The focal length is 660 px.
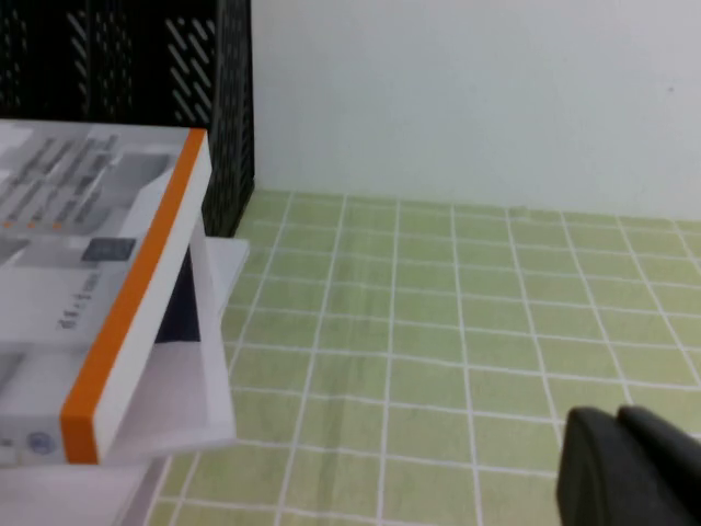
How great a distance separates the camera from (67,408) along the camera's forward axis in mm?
157

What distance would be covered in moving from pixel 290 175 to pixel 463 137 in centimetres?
15.1

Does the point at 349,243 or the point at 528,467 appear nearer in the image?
the point at 528,467

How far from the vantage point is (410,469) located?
0.336 meters

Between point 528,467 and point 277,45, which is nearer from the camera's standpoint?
point 528,467

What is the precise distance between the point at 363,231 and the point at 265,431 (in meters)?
0.219

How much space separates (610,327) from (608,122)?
18.7 centimetres

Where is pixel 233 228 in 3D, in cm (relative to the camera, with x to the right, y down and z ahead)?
(-8.3, -3.2, 50.6)

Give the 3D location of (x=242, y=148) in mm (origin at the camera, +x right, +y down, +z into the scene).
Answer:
(-77, -95, 517)

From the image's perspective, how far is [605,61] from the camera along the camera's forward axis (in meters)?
0.514

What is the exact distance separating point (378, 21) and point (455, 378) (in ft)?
0.926

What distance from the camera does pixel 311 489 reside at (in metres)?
0.322

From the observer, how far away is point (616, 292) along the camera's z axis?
482 millimetres

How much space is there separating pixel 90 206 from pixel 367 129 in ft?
1.125

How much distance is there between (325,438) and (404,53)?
1.036 feet

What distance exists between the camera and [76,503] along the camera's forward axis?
0.616 feet

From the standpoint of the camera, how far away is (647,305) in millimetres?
471

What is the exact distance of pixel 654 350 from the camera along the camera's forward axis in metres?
0.430

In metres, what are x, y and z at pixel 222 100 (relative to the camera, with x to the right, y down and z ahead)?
(-0.080, -0.115, 0.446)

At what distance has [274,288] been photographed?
45.4 cm

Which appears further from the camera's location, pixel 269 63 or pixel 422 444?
pixel 269 63
